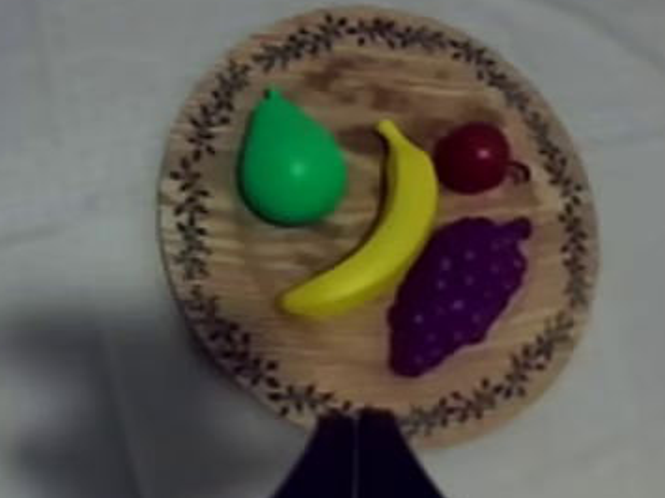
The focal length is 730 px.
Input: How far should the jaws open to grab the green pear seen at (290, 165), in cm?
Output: About 7.0 centimeters
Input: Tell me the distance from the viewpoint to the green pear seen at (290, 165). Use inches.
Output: About 16.3 inches
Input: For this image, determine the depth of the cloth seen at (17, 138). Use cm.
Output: About 40.4 centimeters
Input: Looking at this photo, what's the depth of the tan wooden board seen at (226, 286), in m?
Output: About 0.424 meters
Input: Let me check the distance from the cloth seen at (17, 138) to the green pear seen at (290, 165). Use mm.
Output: About 174 millimeters
